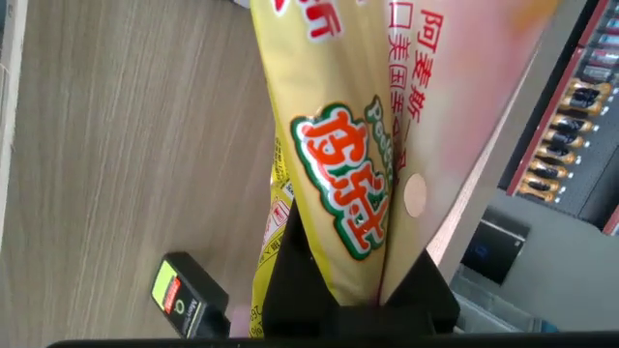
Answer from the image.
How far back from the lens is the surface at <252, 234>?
47.5 centimeters.

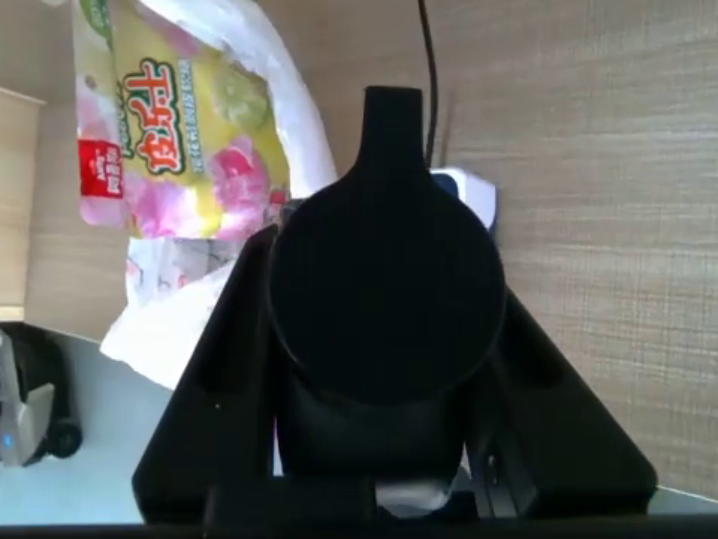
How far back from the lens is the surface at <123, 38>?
33.5 centimeters.

